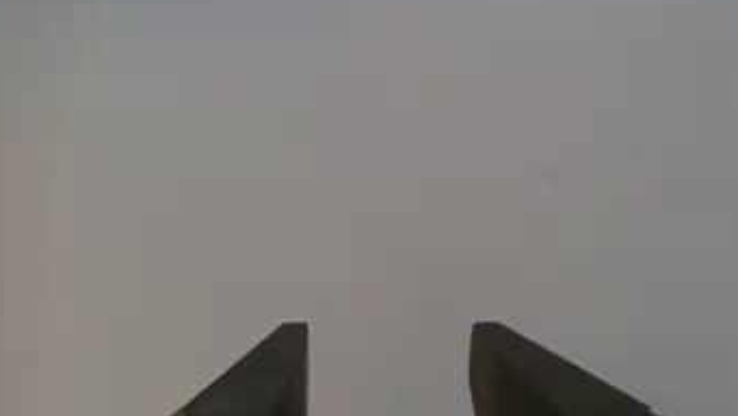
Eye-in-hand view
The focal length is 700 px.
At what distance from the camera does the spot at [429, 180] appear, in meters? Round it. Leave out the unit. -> 0.19
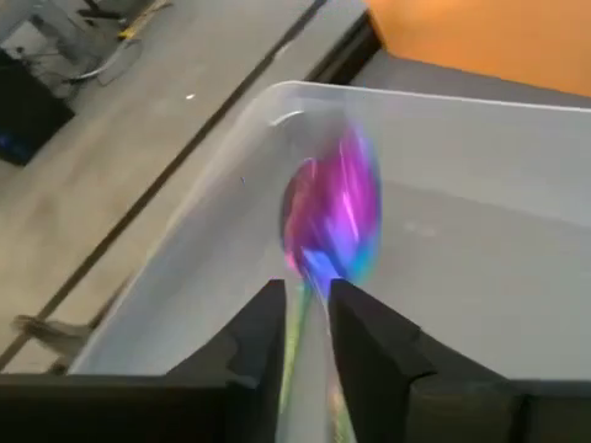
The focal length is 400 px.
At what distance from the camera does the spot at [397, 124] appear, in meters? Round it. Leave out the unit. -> 0.19
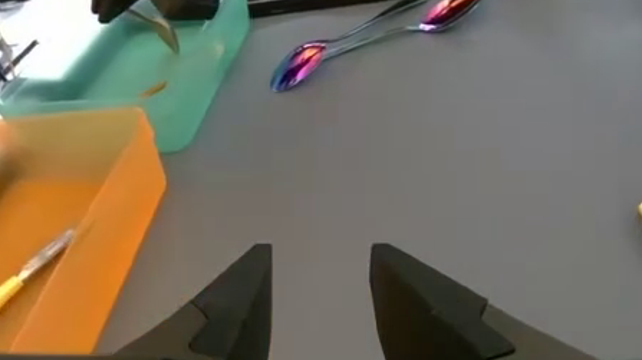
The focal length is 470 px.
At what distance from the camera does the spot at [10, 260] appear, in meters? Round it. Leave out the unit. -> 0.34
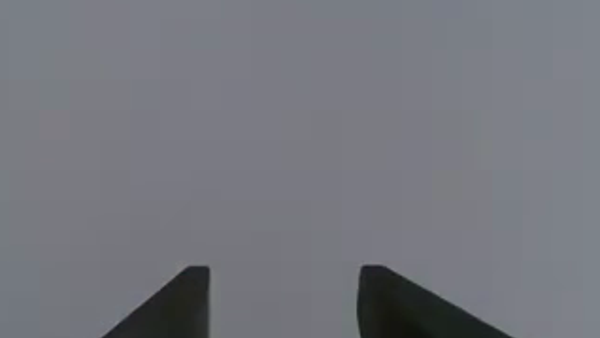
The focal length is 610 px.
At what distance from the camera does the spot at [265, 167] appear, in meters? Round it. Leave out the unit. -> 0.21
